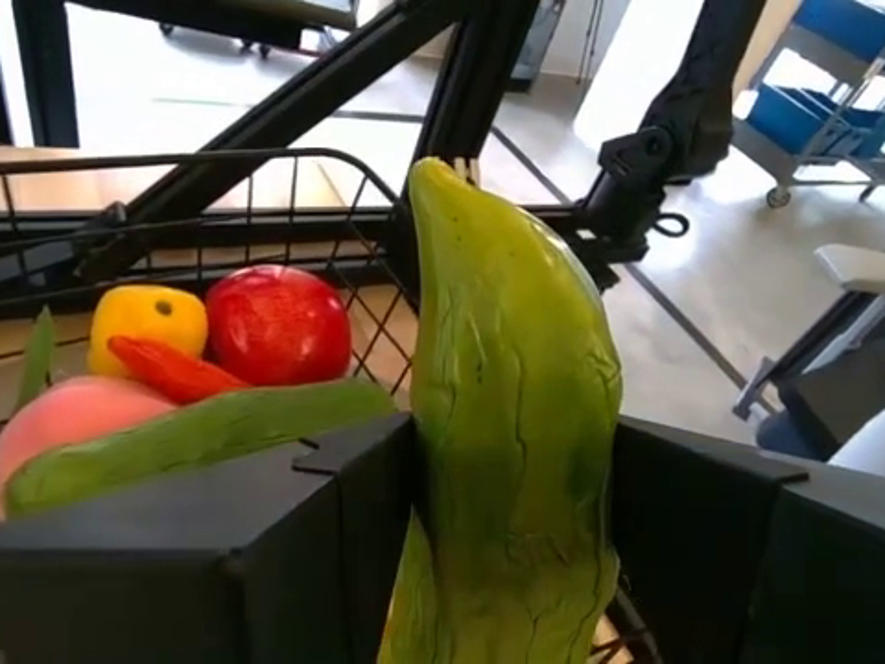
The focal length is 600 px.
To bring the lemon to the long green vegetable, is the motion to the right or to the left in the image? Right
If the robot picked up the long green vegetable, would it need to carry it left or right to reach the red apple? Left
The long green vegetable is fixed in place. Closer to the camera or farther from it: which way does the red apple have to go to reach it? Closer
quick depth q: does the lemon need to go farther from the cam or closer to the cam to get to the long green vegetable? Closer
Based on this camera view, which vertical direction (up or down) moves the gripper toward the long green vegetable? Up
